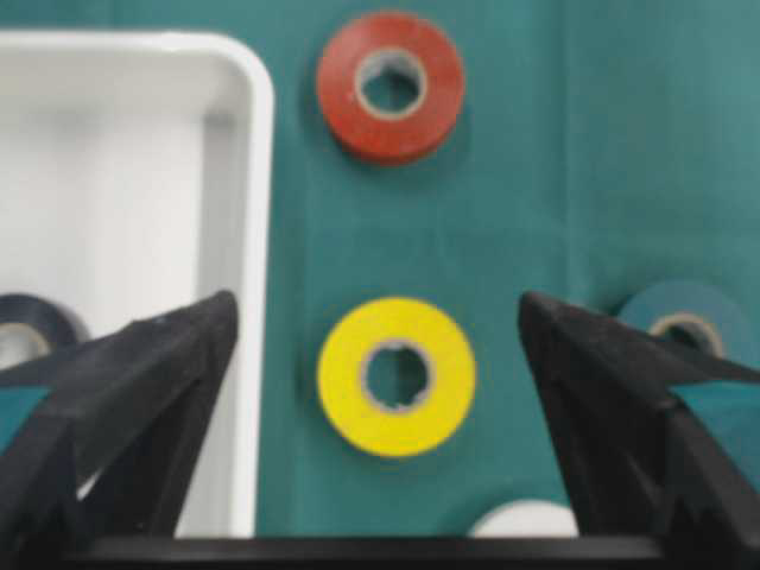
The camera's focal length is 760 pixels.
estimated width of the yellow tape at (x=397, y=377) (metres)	0.08
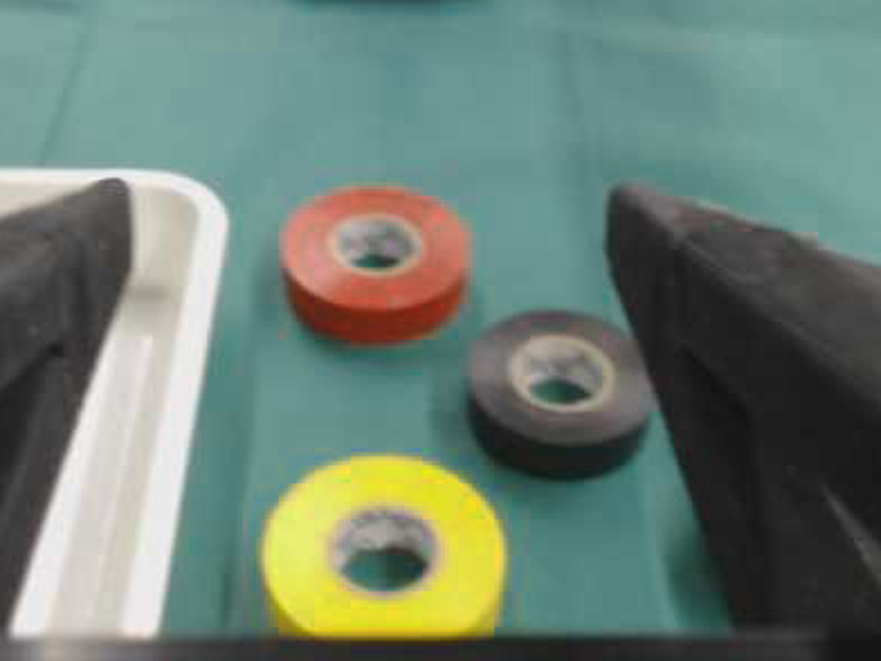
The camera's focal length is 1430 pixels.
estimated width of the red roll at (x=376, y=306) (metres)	0.07
